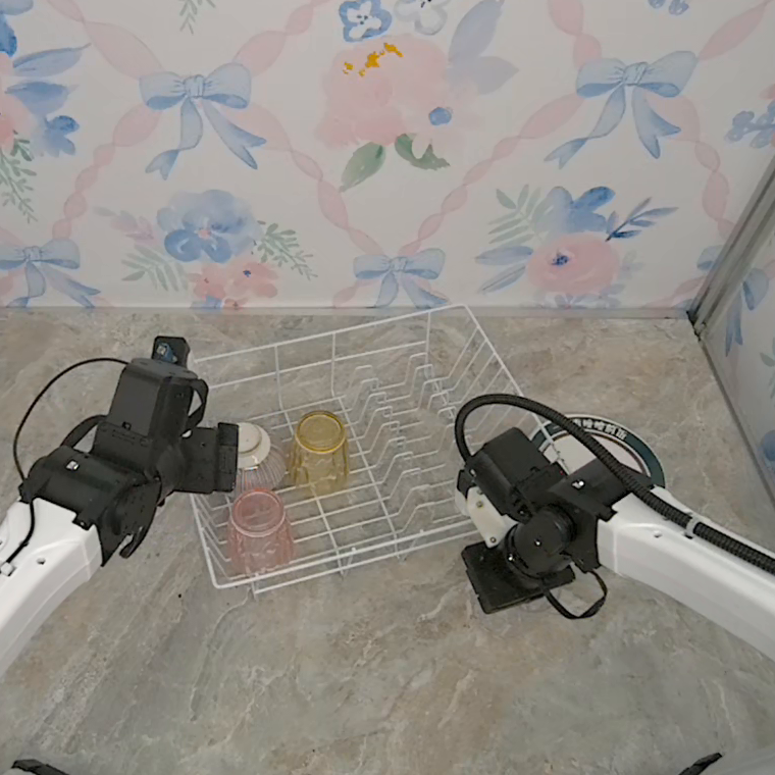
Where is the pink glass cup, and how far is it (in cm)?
(260, 538), 87.1 cm
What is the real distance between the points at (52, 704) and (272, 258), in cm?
69.4
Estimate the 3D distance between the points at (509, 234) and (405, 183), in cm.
19.2
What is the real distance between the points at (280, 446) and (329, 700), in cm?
31.7
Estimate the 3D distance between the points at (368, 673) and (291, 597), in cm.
12.9
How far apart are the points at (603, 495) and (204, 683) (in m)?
0.499
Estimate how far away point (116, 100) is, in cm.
98.3
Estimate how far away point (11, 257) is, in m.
1.180
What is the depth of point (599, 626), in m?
0.907
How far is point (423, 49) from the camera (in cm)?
94.2
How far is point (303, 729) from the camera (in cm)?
83.4
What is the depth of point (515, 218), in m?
1.133
